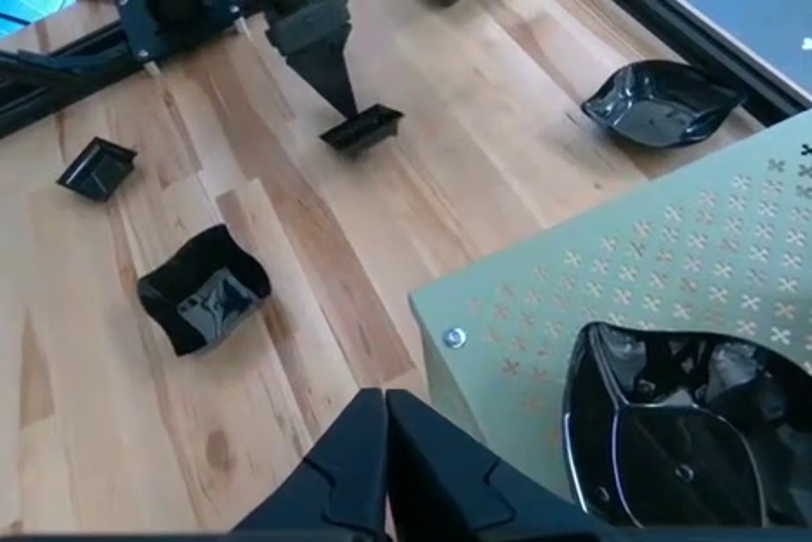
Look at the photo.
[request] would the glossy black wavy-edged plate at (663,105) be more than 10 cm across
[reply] no
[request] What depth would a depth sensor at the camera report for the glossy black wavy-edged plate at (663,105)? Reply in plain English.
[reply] Along the camera's viewing axis, the glossy black wavy-edged plate at (663,105) is 42.8 cm out.
